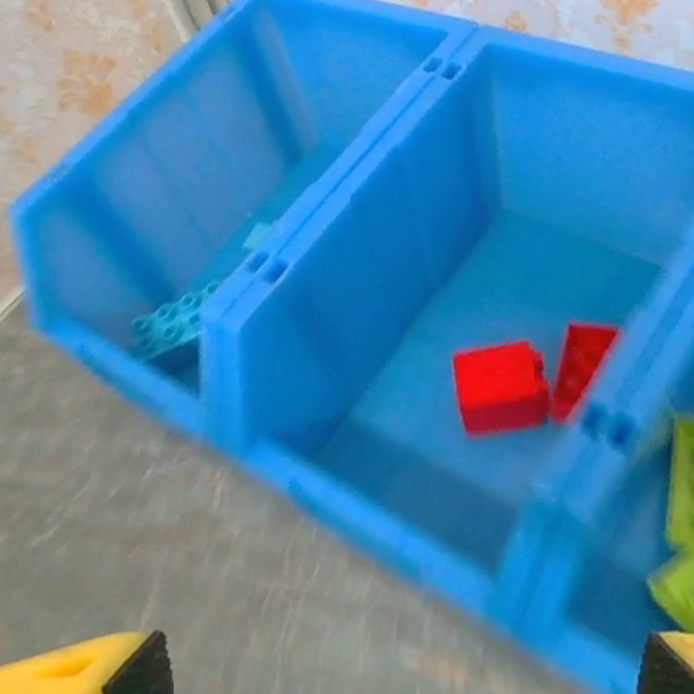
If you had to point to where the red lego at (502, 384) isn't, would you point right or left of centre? left
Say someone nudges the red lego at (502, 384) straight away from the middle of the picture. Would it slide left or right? right
